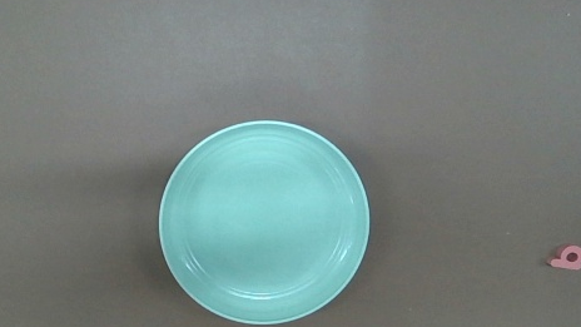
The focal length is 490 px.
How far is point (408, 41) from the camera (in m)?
0.449
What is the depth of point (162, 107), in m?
0.455
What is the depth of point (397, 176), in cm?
47.4
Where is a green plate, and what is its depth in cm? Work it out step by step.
Position in the image: (264, 216)
Edges: (159, 223), (368, 223)
Size in pixels = 368 - 159 = 209 px
Real size ≈ 19.6 cm
Depth = focal length × real size / size in pixels = 490 × 19.6 / 209 = 46.0 cm
